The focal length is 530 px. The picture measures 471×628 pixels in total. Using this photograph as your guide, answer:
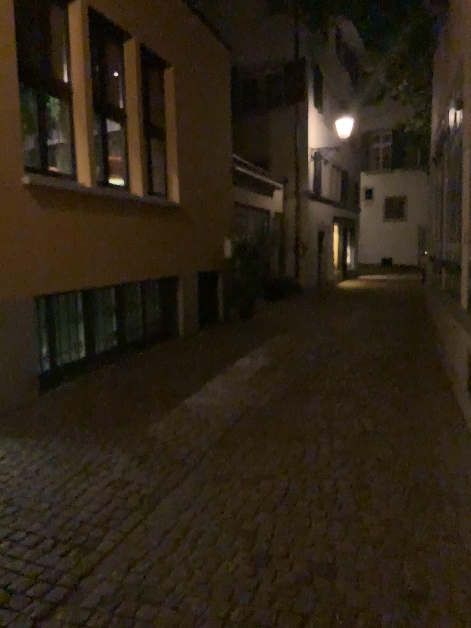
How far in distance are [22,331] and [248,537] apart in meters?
3.13

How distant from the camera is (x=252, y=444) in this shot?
13.0 feet

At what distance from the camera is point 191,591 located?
233cm

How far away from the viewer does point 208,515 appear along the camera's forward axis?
2.95 m

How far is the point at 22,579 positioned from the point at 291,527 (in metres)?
1.33

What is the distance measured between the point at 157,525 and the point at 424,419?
96.5 inches

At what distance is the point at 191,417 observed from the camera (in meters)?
4.59

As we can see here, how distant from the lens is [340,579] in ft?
7.73

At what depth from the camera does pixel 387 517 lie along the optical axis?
2.84 meters

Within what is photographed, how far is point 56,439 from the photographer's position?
4062 mm

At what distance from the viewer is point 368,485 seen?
3.20m

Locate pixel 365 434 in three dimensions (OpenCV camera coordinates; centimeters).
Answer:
(100, 97, 404)

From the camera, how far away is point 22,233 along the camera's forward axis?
193 inches

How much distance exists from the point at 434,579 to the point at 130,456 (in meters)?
2.17

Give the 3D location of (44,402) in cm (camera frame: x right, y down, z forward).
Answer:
(-176, 88, 488)

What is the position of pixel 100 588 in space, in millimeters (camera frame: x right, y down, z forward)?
(-603, 1269, 2381)
